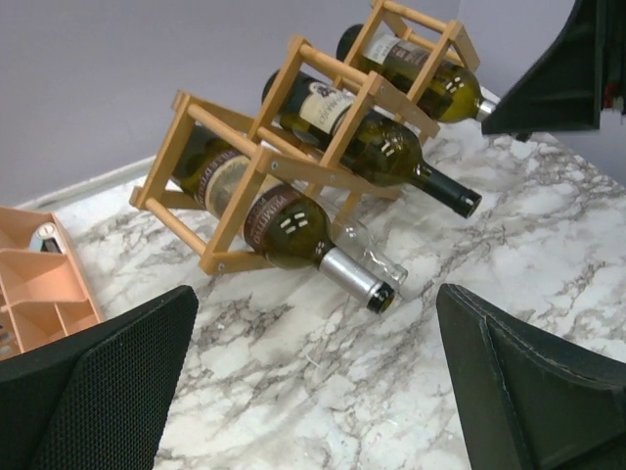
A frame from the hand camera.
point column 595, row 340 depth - 49.6 cm
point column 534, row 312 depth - 52.1 cm
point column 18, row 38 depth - 51.0 cm
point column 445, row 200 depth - 43.7 cm
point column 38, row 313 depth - 47.4 cm
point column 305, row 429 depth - 44.8 cm
